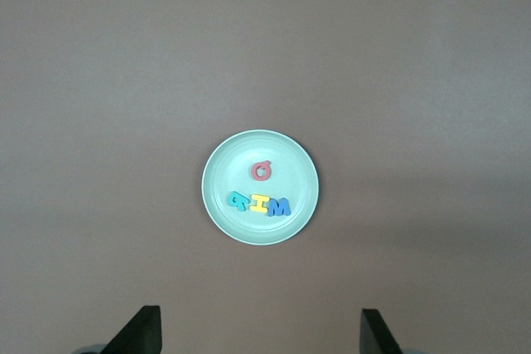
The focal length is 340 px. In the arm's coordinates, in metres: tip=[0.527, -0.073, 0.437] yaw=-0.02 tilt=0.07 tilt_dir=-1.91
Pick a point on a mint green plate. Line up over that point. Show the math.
Mint green plate: pixel (292, 181)
Going straight down, the gripper lands at: (282, 193)
Gap right in the picture: about 0.018 m
Gap up in the picture: about 0.021 m
Picture right, in the arm's axes = (cos(yaw), sin(yaw)) = (cos(-0.02), sin(-0.02)) = (1.000, -0.020)
Picture up, in the arm's axes = (-sin(yaw), cos(yaw)) = (0.020, 1.000)
Move = gap right * picture right + gap up * picture up = 0.018 * (1.000, -0.020) + 0.021 * (0.020, 1.000) = (0.018, 0.021) m
New position = tip + move = (0.527, -0.073) + (0.018, 0.021) = (0.545, -0.052) m
Distance to move = sqrt(0.018^2 + 0.021^2) = 0.028 m
Lined up before moving (within 0.02 m)? 0.028 >= 0.02, so no
